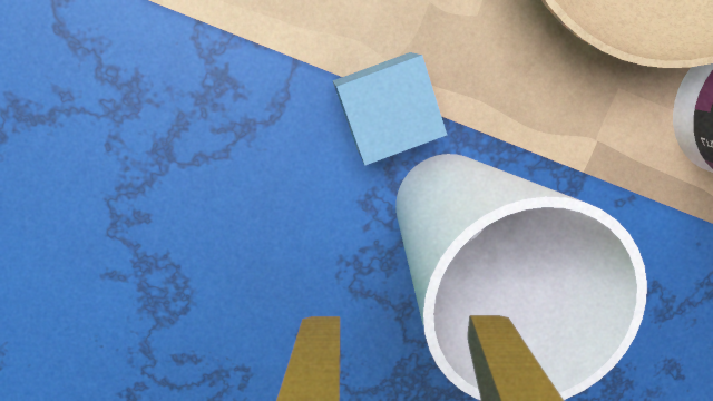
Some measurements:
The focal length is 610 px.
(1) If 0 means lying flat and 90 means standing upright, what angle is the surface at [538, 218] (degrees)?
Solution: 85
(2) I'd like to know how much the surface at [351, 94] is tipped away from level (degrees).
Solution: 0
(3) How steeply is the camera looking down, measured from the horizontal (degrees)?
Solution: 73
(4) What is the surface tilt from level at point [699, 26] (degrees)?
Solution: 53
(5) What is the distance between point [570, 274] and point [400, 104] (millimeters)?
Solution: 91
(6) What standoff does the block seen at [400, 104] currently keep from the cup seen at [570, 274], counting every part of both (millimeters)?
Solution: 12
